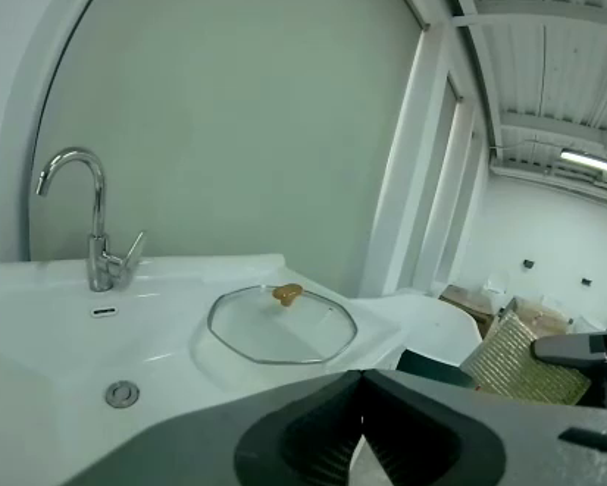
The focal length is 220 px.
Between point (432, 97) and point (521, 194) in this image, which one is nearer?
point (432, 97)

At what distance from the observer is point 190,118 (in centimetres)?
62.6

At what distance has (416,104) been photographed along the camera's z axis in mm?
1228

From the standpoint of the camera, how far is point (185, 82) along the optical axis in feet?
1.91

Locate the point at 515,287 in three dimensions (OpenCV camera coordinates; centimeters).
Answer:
(349.3, 69.4, 260.8)

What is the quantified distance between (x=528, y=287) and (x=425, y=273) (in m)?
2.46

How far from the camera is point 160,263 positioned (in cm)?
53.8

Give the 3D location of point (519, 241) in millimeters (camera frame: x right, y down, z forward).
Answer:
(3530, -105, 2607)

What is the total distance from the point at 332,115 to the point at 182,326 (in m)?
1.00

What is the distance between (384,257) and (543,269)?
3450mm

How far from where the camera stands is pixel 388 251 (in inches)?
53.70

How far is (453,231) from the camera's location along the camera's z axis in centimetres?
246.6

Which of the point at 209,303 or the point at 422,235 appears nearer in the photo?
the point at 209,303

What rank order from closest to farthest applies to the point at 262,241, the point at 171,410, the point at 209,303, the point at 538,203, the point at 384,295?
the point at 171,410 < the point at 209,303 < the point at 262,241 < the point at 384,295 < the point at 538,203

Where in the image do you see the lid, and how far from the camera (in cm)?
(282, 325), 45.0 cm

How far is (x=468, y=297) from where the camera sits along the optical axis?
1.70 meters

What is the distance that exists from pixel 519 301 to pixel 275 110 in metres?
2.45

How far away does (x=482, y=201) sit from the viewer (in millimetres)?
3040
